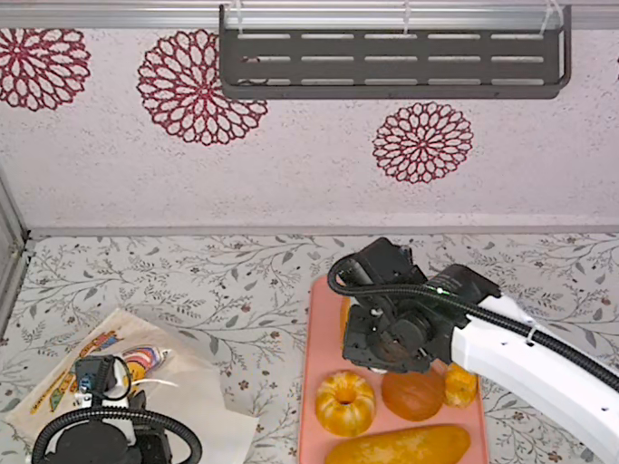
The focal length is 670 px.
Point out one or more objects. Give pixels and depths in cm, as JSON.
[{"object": "long yellow fake baguette", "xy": [381, 460], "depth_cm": 89.6}]
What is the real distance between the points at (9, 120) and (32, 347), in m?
0.373
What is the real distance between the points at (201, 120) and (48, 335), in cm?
43.3
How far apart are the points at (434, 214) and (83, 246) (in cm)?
65.1
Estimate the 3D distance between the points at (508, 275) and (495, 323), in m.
0.639
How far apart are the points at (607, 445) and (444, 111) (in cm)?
72.2
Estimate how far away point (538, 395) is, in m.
0.551
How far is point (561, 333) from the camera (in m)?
1.102
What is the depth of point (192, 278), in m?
1.176
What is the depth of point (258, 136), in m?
1.135
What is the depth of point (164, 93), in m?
1.065
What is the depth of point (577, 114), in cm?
110.4
